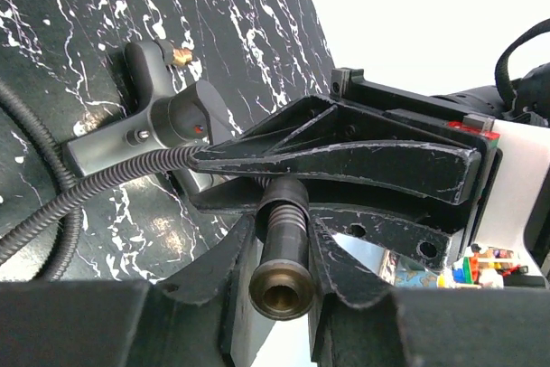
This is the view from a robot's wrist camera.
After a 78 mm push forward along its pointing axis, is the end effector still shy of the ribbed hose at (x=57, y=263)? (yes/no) No
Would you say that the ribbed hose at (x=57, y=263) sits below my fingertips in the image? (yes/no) Yes
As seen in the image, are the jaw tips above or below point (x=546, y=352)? Above
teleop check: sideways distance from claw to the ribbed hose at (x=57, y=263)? Left: 0.185 m
